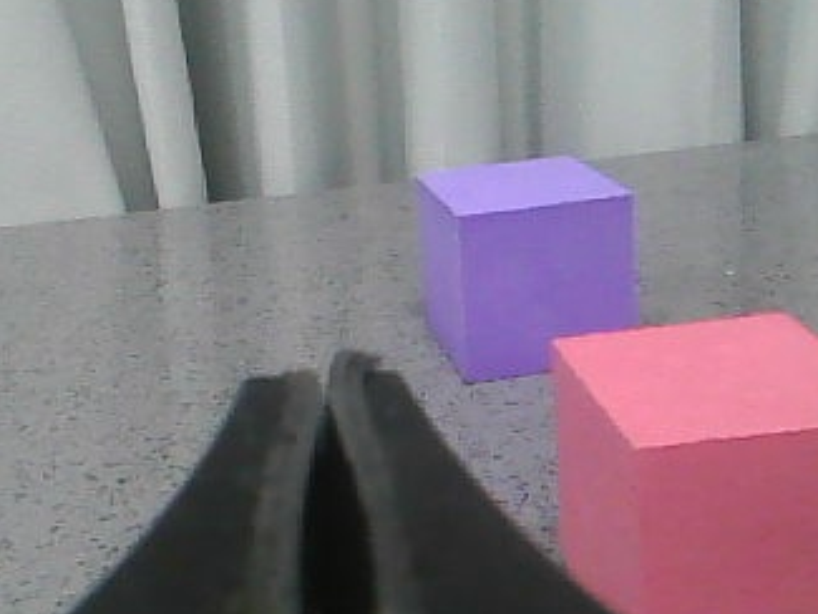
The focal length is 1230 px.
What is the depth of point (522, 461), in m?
0.364
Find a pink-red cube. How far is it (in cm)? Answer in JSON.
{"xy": [738, 474], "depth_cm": 24.8}
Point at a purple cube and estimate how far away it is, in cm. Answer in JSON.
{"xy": [527, 242], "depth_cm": 41.0}
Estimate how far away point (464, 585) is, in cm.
7.8
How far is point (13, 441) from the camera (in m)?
0.407
